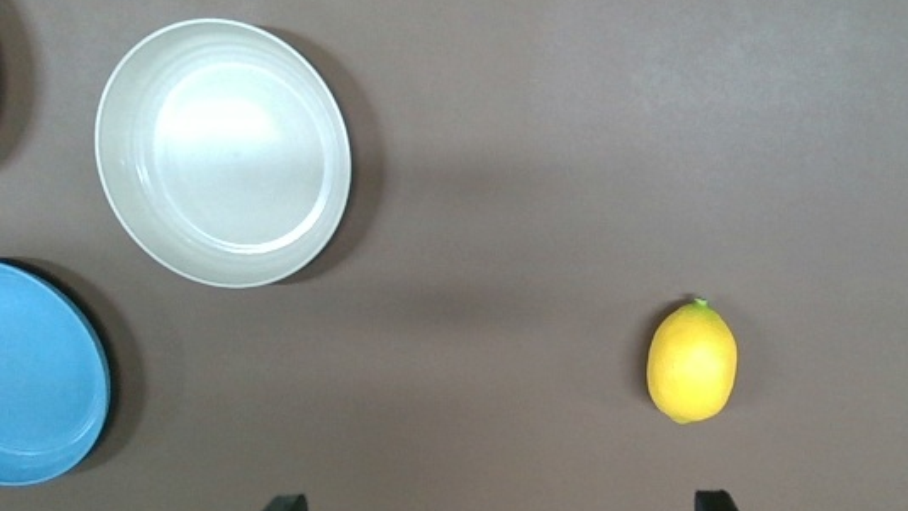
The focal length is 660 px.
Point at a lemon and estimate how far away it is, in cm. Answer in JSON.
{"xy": [691, 352], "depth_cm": 45.3}
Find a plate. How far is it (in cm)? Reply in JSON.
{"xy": [221, 133], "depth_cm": 50.0}
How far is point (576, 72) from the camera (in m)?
0.48
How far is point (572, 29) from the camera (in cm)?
47.0
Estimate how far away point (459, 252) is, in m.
0.51
